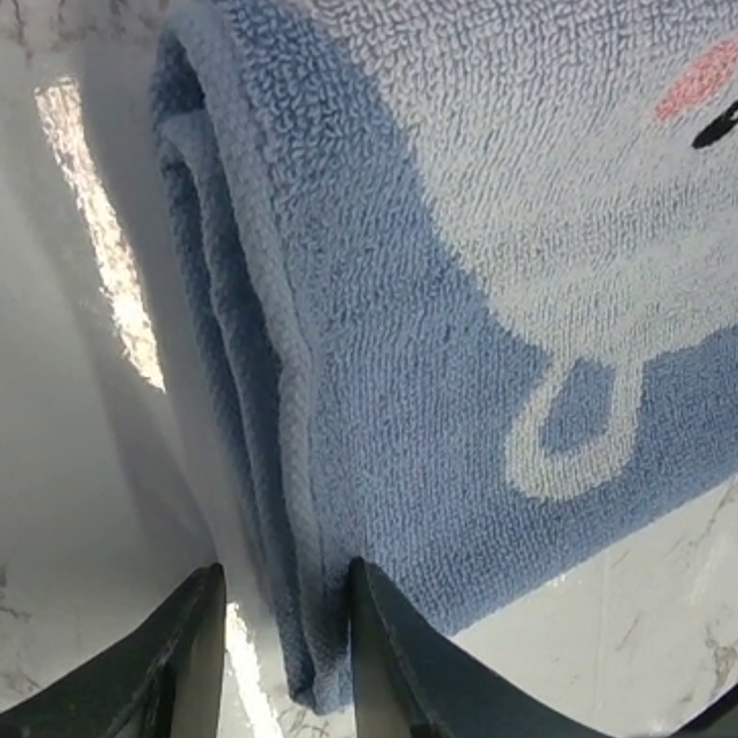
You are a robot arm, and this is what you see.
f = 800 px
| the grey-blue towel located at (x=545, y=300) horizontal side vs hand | right |
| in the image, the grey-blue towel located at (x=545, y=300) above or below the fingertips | above |
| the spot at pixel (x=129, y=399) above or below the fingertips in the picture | above |
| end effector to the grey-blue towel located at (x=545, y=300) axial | 0.035m |
